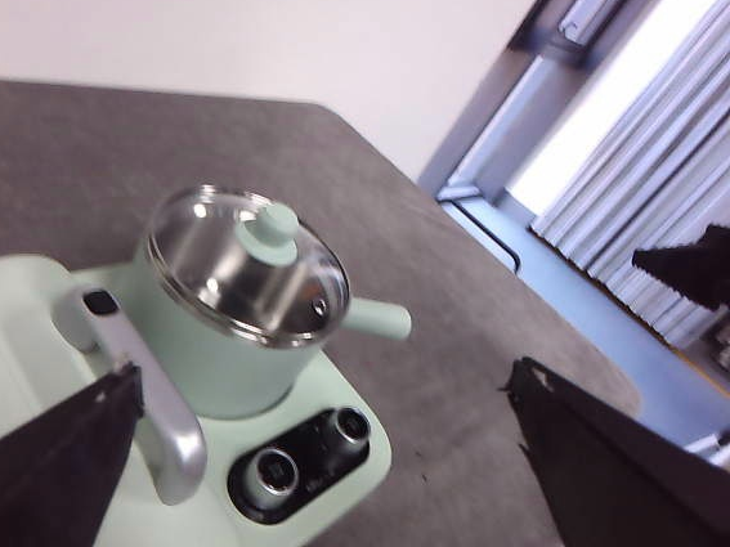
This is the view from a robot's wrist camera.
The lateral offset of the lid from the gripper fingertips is 6 cm to the left.
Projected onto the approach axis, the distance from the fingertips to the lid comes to 26 cm.
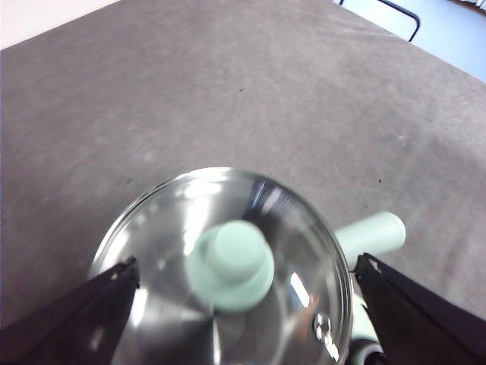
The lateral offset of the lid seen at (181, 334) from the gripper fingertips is 4 cm to the left.
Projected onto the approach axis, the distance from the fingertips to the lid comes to 4 cm.
